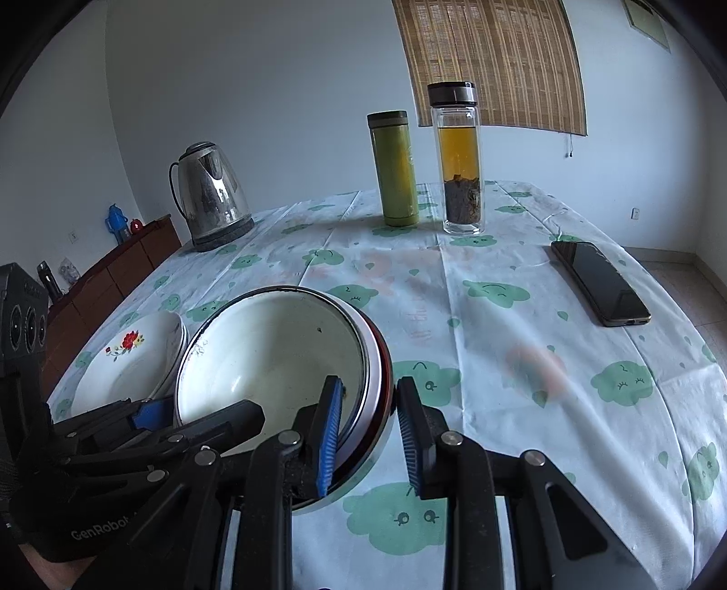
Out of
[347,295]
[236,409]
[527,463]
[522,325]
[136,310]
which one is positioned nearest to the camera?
[527,463]

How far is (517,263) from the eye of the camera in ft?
0.952

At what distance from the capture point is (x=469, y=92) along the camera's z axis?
0.815 feet

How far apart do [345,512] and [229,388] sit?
0.330 feet

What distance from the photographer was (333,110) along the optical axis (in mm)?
1351

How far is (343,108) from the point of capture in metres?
1.343

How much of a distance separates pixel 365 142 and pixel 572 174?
1.406m

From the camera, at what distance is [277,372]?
16.8 cm

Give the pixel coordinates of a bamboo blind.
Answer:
[490, 59]

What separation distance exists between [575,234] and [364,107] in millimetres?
1523

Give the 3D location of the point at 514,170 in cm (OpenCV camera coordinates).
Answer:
(94.5, -90.4, 143.0)

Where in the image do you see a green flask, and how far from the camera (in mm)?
(395, 171), 379 mm

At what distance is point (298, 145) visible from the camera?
4.950 feet

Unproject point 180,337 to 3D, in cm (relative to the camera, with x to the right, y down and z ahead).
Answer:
(-16.7, 2.3, 21.1)

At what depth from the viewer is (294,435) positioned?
78 mm

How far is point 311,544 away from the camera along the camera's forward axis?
0.366 ft

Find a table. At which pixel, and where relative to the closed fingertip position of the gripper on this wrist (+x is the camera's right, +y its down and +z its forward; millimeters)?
(500, 362), offset (98, 1, 60)

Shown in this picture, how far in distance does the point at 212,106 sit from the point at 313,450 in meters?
2.210

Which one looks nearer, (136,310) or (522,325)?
(522,325)

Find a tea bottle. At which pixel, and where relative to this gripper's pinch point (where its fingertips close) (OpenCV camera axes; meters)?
(458, 159), offset (0.121, -0.239, 0.186)

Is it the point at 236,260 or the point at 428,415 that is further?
the point at 236,260

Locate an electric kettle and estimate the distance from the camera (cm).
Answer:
(213,199), 51.0 cm
